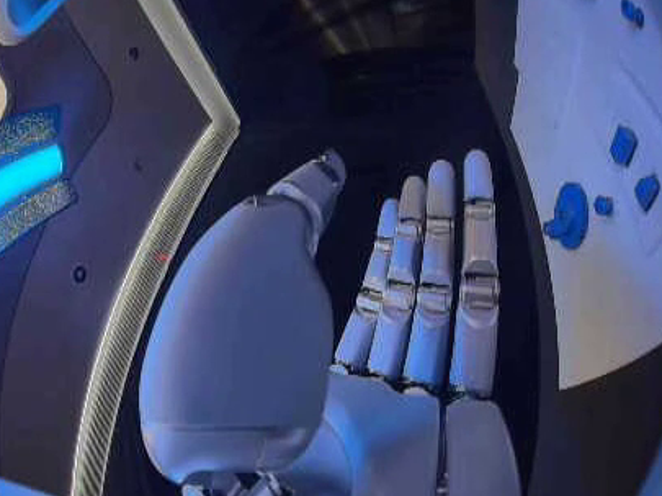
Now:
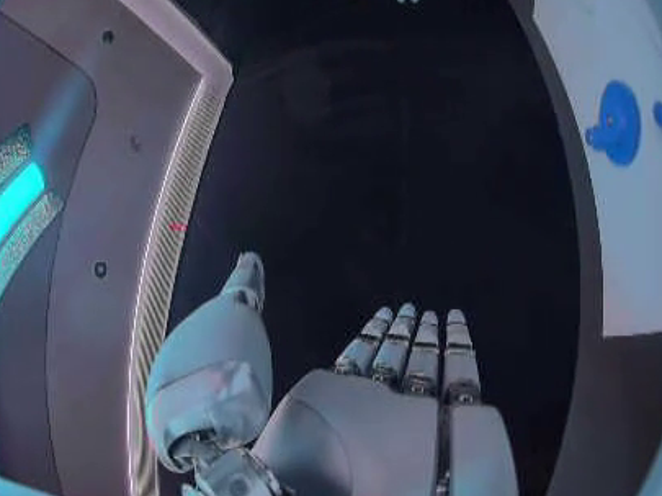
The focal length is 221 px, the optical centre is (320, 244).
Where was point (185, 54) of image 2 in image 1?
[200, 96]
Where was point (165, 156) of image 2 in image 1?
[164, 185]
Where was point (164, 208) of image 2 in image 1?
[153, 235]
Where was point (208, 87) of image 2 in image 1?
[215, 133]
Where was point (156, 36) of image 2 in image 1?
[177, 69]
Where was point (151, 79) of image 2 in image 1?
[165, 107]
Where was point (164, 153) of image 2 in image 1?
[163, 182]
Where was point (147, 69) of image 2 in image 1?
[163, 97]
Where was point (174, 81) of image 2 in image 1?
[185, 117]
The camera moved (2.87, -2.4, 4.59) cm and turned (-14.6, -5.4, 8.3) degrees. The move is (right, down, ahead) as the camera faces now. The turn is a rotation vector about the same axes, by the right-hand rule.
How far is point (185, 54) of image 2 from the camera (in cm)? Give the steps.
In image 1: (200, 96)
Lens distortion: too large to triangulate
Estimated depth ~ 124.4 cm
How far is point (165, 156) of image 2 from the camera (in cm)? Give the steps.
In image 1: (164, 185)
Lens distortion: too large to triangulate
Estimated depth ~ 126.6 cm
